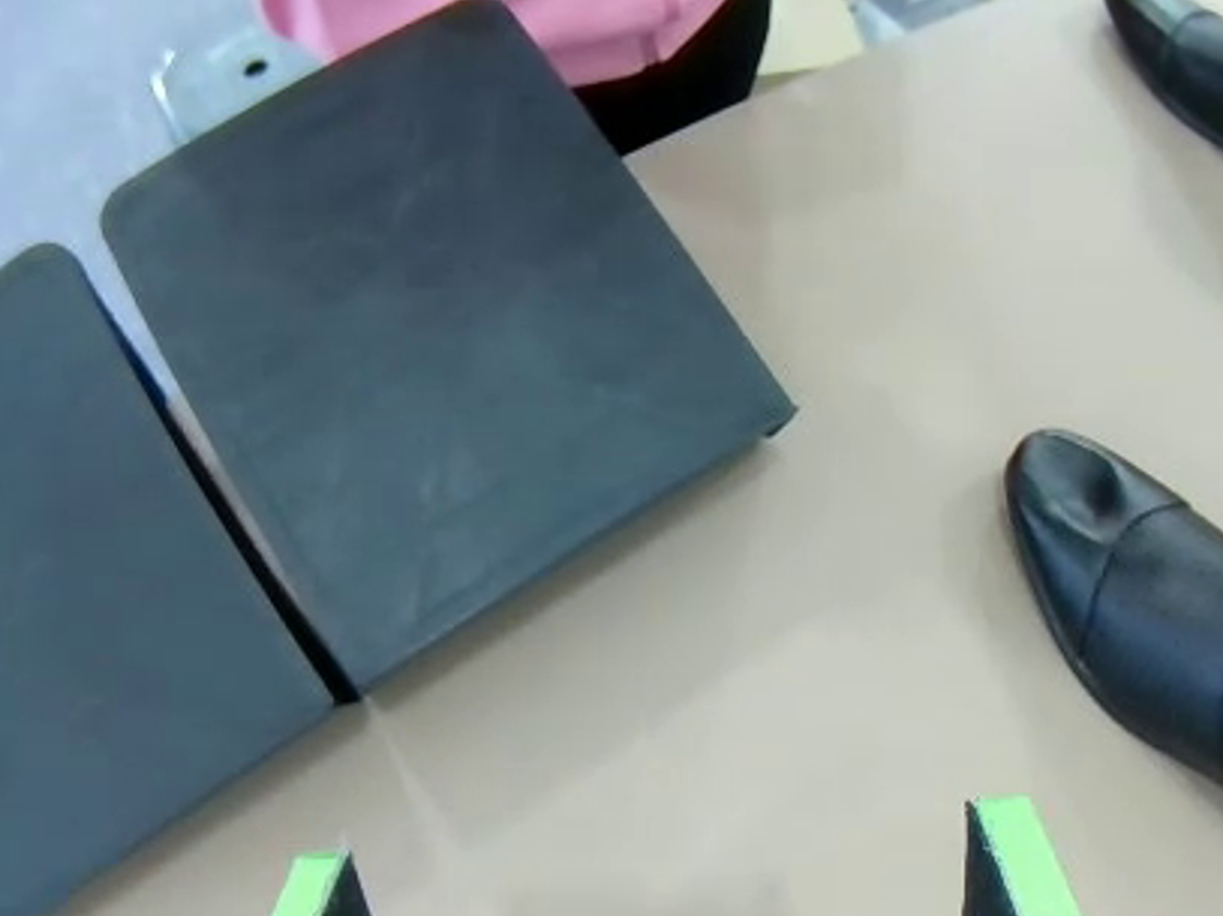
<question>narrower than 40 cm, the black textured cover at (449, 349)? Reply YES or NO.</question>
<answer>YES</answer>
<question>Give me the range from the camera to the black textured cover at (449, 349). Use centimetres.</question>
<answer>44.2 cm</answer>
